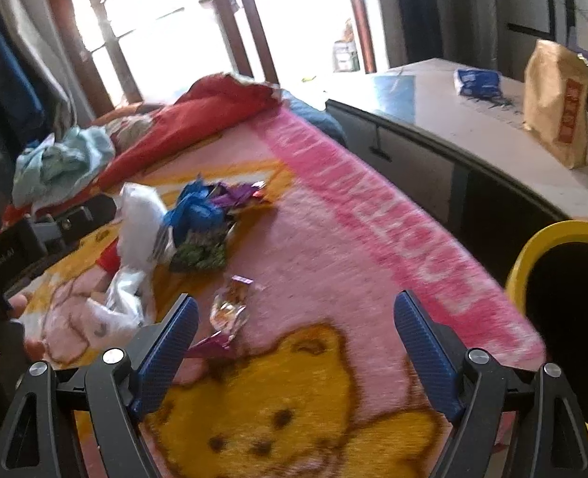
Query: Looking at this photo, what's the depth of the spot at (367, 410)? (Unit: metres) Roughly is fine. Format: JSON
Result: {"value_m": 0.15}
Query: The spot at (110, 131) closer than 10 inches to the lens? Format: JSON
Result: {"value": false}
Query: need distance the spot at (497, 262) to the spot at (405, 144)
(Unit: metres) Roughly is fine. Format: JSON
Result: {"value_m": 0.39}
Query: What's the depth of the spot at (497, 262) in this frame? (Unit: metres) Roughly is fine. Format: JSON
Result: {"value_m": 0.57}
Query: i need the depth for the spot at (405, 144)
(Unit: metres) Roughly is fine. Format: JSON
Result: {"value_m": 0.71}
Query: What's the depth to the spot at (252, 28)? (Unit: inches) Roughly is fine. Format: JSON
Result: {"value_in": 52}
